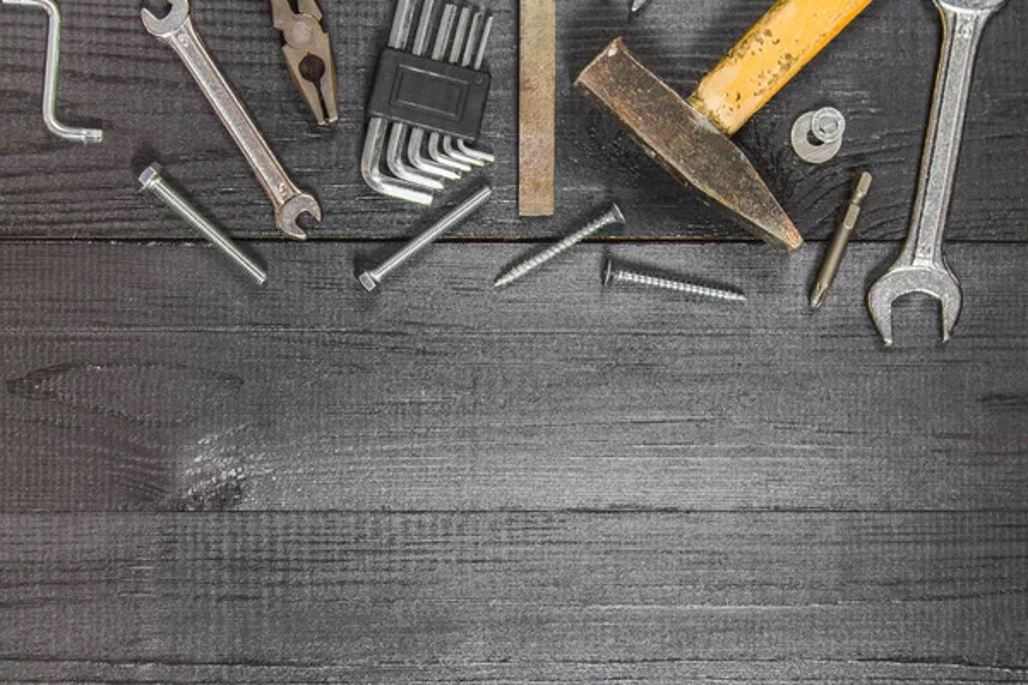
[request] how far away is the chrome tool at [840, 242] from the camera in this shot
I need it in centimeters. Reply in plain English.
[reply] From the viewpoint of this photo, the chrome tool at [840, 242] is 66.4 cm away.
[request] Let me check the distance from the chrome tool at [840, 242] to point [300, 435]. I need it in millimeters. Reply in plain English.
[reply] The chrome tool at [840, 242] and point [300, 435] are 241 mm apart.
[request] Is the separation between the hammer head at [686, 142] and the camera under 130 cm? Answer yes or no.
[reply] yes
